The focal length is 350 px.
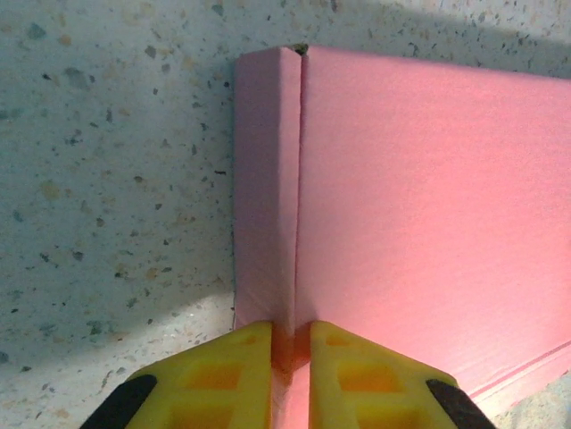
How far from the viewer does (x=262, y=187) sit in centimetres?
8.4

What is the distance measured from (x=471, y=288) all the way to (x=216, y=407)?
11.0 centimetres

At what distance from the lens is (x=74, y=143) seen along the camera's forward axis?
0.254 ft

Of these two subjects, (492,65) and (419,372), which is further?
(492,65)

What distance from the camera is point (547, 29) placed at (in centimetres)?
15.2

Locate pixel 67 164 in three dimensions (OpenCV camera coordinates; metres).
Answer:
(-0.049, -0.011, 0.078)

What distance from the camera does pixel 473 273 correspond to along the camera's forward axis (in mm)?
128

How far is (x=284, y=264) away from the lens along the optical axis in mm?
85

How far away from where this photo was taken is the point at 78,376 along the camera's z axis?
0.092m

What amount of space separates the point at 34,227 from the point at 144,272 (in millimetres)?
27

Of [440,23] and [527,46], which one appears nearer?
[440,23]

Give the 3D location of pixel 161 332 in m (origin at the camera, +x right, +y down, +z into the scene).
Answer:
(-0.036, 0.034, 0.100)

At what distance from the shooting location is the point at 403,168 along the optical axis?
0.313 ft

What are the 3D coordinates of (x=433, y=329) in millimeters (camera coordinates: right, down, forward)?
(54, 42, 126)

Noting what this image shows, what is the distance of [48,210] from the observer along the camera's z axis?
7.8cm

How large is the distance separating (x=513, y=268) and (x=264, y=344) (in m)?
0.120

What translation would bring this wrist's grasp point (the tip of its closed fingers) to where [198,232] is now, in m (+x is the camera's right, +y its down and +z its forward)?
(-0.026, -0.029, 0.005)

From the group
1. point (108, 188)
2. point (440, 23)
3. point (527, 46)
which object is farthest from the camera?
point (527, 46)

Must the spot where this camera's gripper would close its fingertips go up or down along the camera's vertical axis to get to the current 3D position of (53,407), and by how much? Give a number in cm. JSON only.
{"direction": "down", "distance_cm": 1.7}

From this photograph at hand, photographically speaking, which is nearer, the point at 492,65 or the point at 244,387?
the point at 244,387

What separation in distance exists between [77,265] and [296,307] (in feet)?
0.181

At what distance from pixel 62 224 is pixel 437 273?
0.365 feet

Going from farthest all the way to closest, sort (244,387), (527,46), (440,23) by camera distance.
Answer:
(527,46) → (440,23) → (244,387)

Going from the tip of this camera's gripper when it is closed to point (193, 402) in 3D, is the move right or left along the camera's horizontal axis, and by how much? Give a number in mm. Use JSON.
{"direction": "left", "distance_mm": 17}

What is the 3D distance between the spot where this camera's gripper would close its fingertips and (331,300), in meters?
0.016

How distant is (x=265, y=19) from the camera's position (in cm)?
9.1

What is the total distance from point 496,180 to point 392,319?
2.36 inches
